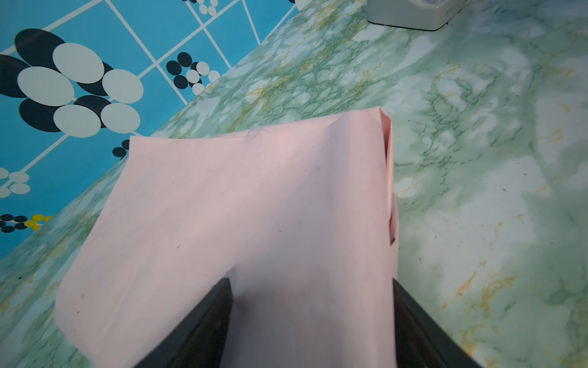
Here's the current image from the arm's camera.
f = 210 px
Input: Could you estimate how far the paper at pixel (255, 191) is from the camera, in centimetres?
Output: 12.2 centimetres
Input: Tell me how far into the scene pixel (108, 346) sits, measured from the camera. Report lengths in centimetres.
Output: 10.5 centimetres
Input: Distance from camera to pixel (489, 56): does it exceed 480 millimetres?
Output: no
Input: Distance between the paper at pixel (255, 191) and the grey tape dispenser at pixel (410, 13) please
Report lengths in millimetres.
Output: 288 millimetres
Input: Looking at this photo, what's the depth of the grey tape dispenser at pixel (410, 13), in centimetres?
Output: 26.0 centimetres
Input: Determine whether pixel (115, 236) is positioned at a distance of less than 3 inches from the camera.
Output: no
